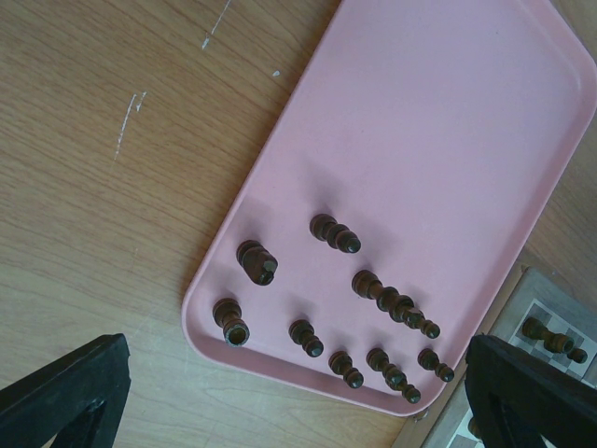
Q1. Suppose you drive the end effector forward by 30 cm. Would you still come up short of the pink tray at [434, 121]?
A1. No

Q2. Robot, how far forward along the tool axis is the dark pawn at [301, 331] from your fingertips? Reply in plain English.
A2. Roughly 11.1 cm ahead of the tips.

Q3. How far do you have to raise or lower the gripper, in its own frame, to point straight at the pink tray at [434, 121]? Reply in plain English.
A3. Move the gripper 3.2 cm up.

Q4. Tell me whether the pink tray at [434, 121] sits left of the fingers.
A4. No

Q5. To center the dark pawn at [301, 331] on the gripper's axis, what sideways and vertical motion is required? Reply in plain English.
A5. Move the gripper 0.3 cm right and 8.8 cm down.

